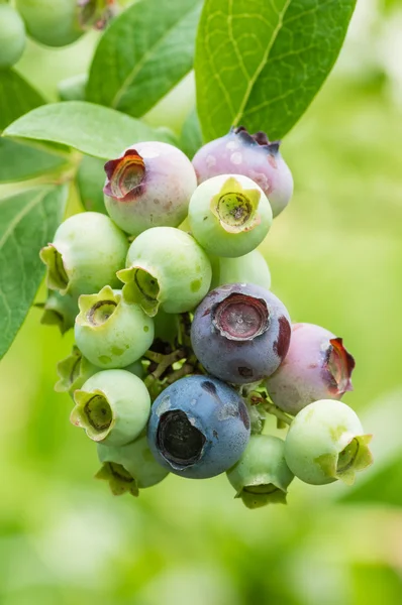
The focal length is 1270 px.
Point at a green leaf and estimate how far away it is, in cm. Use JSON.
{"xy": [92, 184], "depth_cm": 24.1}
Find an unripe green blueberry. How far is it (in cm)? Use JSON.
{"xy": [166, 271], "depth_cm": 18.9}
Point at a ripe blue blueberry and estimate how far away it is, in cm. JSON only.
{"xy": [198, 428], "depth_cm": 18.7}
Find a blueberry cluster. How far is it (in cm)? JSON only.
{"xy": [195, 328], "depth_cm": 19.1}
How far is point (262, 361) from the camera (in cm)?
18.9
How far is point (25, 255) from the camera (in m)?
0.24
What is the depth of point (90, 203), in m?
0.24
